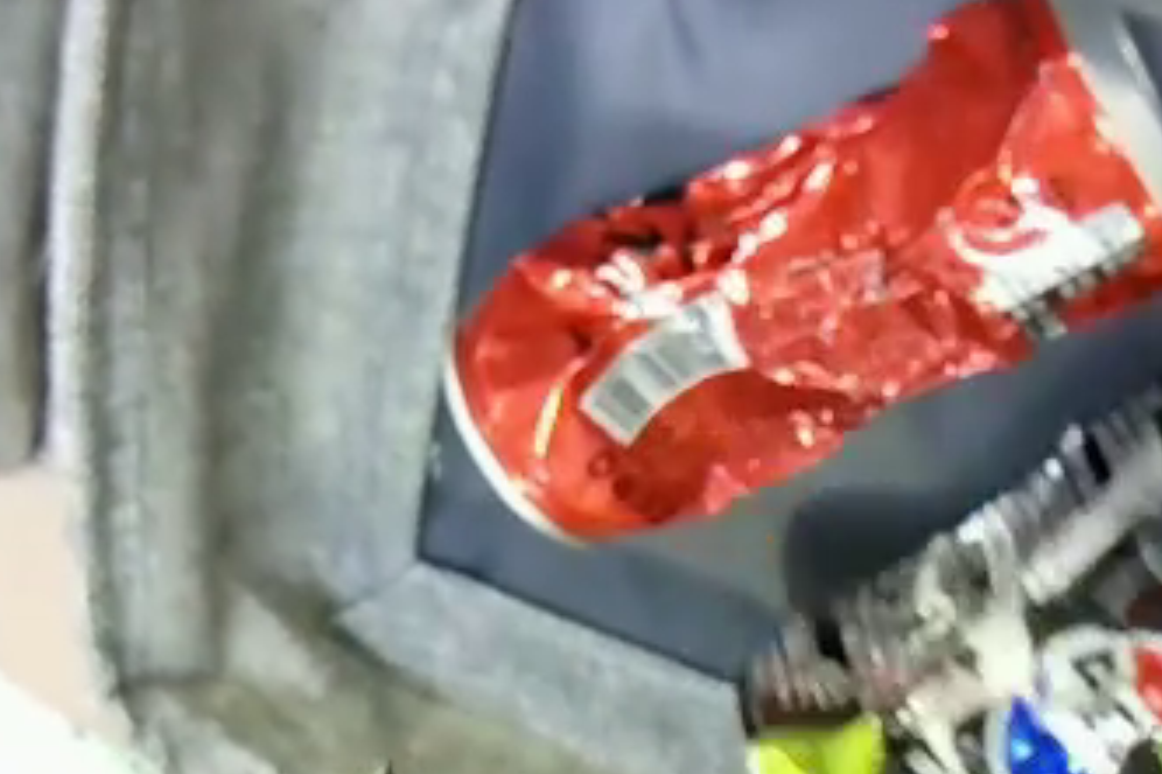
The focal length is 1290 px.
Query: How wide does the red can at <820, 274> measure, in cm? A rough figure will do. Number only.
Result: 5
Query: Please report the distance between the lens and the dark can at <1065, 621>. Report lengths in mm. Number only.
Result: 200
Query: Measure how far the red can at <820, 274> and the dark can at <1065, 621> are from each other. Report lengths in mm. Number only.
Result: 68
